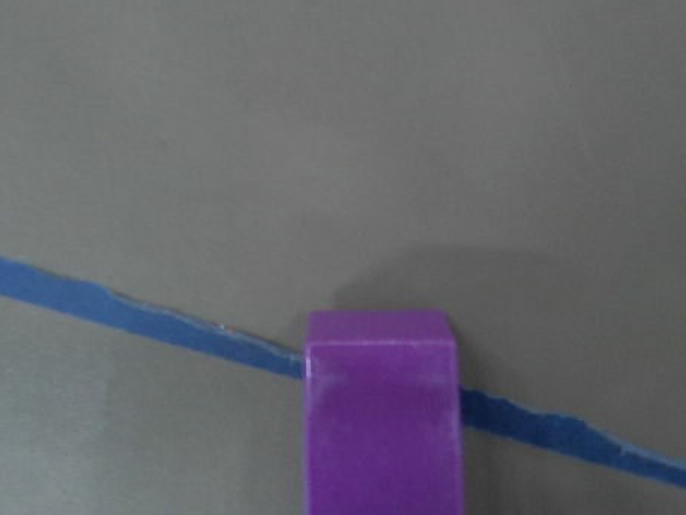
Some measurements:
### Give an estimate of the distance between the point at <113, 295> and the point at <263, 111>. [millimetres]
58 mm

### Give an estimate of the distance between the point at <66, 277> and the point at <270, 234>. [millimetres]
51 mm

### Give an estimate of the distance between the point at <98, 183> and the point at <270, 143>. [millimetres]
42 mm

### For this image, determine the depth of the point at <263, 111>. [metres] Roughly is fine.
0.15 m

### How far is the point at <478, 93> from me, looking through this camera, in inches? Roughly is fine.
6 in

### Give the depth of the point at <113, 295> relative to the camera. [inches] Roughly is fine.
7 in

